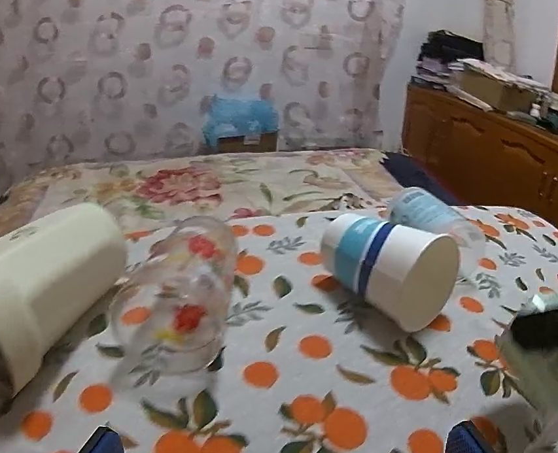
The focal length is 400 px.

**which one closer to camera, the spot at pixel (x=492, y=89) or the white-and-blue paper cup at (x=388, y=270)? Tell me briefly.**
The closer one is the white-and-blue paper cup at (x=388, y=270).

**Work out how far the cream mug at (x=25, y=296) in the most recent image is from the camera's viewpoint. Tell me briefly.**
18.8 cm from the camera.

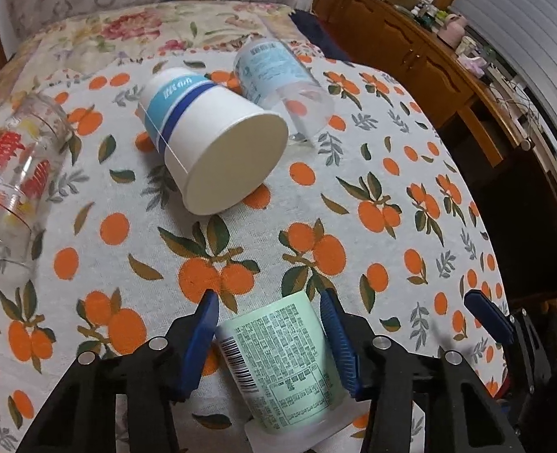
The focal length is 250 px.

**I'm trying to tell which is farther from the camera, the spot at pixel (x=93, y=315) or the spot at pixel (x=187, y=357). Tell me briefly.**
The spot at pixel (x=93, y=315) is further away.

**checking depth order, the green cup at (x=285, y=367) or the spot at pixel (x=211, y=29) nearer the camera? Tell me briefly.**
The green cup at (x=285, y=367), by the look of it.

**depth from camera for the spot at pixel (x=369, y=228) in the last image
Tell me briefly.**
The depth is 18.8 cm.

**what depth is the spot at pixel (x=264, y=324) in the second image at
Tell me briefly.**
Around 9.0 cm.

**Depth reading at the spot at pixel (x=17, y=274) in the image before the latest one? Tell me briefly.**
Estimated at 19.1 cm.

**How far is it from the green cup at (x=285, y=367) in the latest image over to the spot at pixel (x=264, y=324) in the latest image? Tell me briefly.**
I get 1.9 cm.

